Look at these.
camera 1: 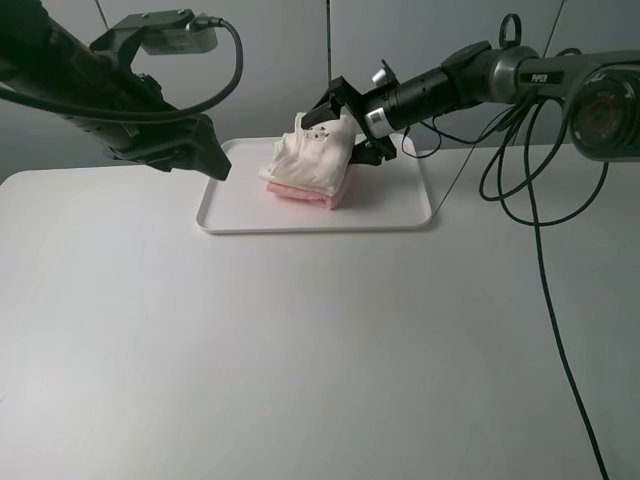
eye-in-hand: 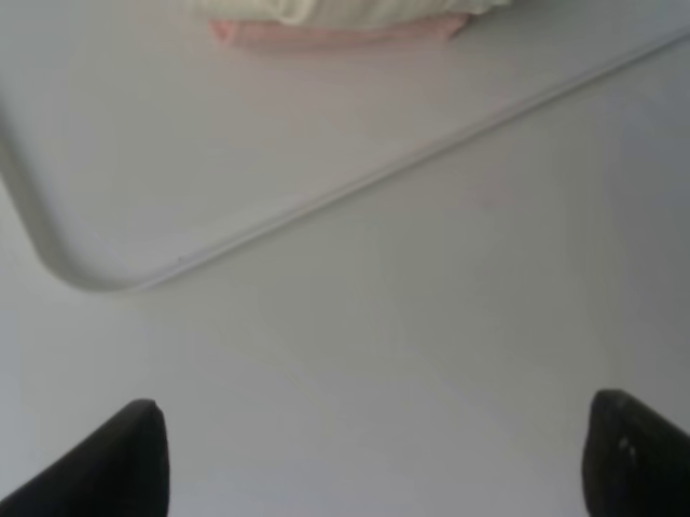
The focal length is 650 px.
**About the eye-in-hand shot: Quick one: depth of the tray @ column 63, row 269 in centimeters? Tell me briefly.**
28.3cm, roughly.

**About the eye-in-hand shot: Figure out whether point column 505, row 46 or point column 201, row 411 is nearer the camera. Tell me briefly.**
Point column 201, row 411 is nearer.

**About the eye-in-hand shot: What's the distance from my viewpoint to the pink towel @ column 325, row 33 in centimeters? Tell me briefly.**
It's about 30.3cm away.

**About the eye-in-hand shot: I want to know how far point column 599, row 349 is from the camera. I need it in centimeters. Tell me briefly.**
That's 31.1cm.

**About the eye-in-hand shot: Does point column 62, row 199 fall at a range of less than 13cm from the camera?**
no

